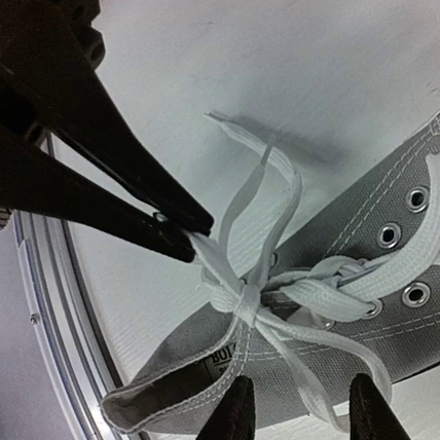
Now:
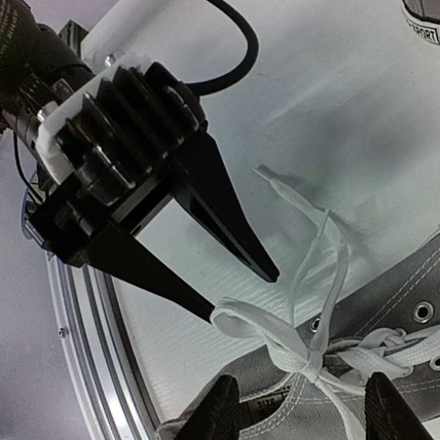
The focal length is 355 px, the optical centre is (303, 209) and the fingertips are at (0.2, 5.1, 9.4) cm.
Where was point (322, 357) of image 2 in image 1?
[261, 293]
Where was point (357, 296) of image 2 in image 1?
[309, 226]
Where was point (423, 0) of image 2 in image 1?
out of view
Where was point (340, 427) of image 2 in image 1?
[300, 387]
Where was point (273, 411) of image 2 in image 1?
[222, 372]
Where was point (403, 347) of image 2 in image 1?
[362, 275]
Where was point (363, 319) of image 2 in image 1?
[317, 251]
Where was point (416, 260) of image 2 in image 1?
[376, 175]
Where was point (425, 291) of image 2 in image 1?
[388, 210]
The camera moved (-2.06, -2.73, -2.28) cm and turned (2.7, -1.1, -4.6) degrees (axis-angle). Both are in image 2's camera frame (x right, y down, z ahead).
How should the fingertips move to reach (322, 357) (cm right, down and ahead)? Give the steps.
Match in image 1: (261, 293)
Lens distortion: noticeable, but triangulation still works here
Corrected for the turn = (261, 293) rotated by (-2.7, 1.1, 4.6) degrees = (260, 307)
Parallax in x = 260 - 322 = -62 px
Pixels from centre = 260 - 303 = -43 px
Depth = (focal length · move right - pixels from centre · move ahead) / parallax = (355 · (-2.06) - (-43) · (-2.28)) / (-62) = (-731.3 - 98.04) / (-62) = -829.34 / (-62) = 13.4 cm
Right of the camera ≈ 0.8 cm
Down from the camera ≈ 5.9 cm
From the fingertips = (right, down, depth) - fingertips = (0.8, 5.9, 13.4) - (0.2, 5.1, 9.4) = (0.6, 0.8, 4.0) cm
Would the fingertips close on that exact spot? no
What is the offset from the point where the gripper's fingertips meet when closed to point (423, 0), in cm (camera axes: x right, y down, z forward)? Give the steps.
Match in image 1: out of view, so can't triangulate
Depth by eye ≈ 17.4 cm
Right of the camera ≈ 7.0 cm
Down from the camera ≈ -12.2 cm
From the fingertips = (right, down, depth) - fingertips = (7.0, -12.2, 17.4) - (0.2, 5.1, 9.4) = (6.8, -17.3, 8.0) cm
Would the fingertips close on that exact spot? no
